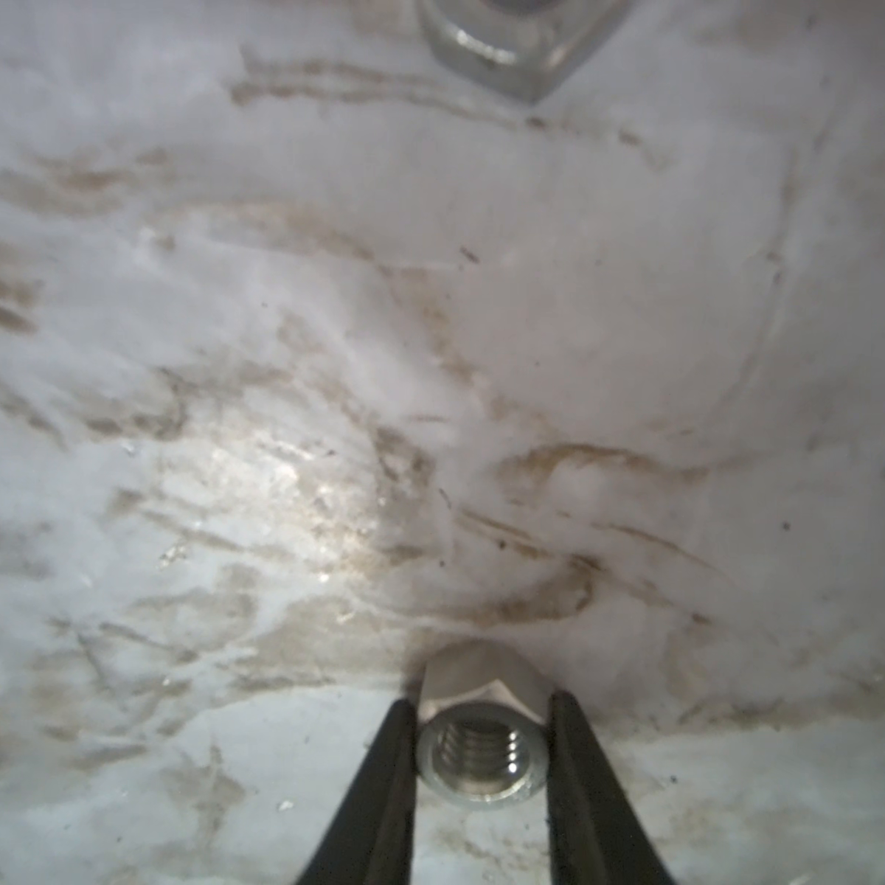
Question: What's the z-distance of the silver nut seen at (481, 748) from the camera? Roughly is fine. Tell me briefly.
Answer: 4 inches or so.

